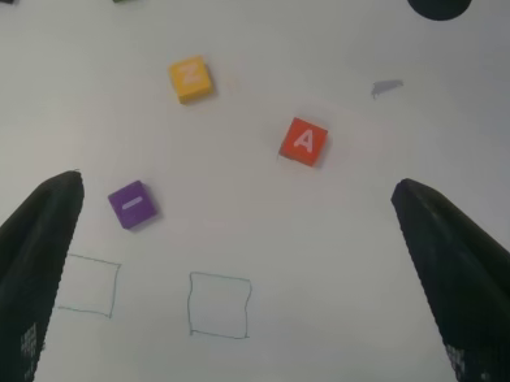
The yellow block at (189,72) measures 1.2 in across.
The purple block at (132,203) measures 1.2 in across.
